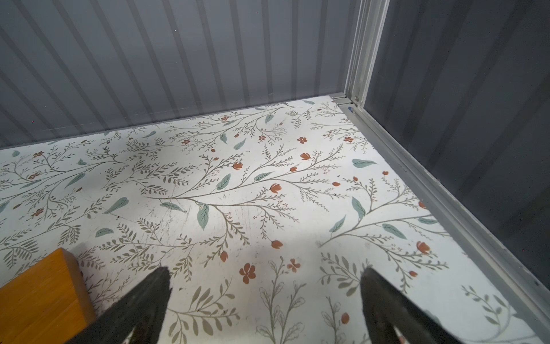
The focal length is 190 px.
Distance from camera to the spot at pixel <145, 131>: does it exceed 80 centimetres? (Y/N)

N

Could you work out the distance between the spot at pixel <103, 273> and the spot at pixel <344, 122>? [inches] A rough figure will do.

approximately 15 inches

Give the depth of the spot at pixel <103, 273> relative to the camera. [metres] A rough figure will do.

approximately 0.20 metres

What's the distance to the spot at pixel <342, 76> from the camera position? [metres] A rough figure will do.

approximately 0.45 metres

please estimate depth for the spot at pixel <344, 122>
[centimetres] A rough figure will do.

approximately 35 centimetres

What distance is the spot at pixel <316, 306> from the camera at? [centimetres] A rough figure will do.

approximately 17 centimetres

